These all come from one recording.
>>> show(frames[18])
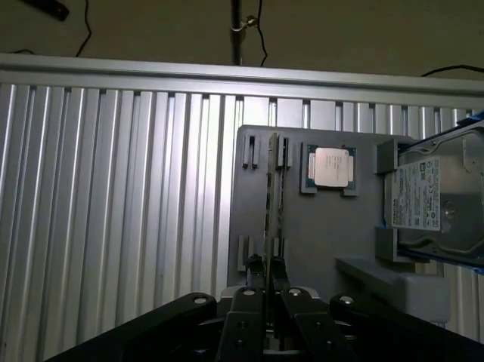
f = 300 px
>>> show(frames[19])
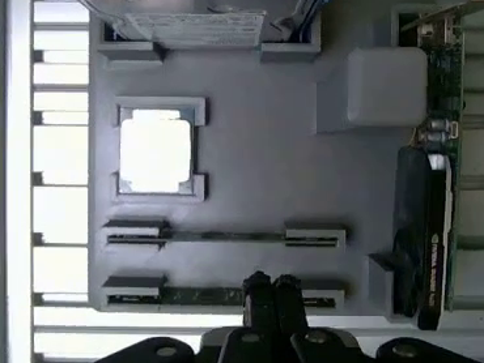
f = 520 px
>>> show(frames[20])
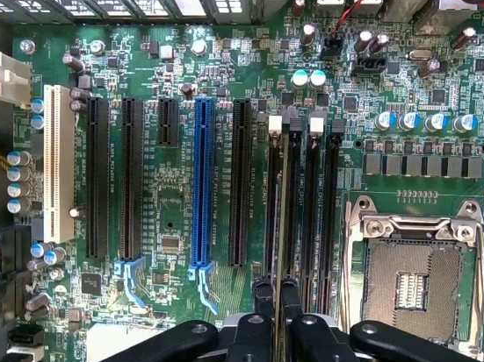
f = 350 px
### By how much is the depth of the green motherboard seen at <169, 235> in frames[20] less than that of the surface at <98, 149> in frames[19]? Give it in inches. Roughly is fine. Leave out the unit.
5

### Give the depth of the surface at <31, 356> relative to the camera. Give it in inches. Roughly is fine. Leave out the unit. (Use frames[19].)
13

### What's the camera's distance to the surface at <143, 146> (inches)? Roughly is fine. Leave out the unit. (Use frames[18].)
13

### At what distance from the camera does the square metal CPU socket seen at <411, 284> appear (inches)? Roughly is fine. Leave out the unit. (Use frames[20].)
7

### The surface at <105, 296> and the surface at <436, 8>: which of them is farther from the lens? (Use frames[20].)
surface at <105, 296>

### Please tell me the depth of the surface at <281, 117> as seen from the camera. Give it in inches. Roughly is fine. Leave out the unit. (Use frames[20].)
7

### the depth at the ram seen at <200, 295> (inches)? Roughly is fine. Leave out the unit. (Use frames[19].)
13

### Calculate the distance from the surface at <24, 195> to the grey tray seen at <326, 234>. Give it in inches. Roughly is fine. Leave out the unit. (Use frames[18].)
13

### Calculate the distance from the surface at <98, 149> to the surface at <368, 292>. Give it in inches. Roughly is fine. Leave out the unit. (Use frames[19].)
7

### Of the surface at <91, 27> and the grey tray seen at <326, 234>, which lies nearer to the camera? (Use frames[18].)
grey tray seen at <326, 234>

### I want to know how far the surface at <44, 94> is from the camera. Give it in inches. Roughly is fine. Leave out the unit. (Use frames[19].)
13

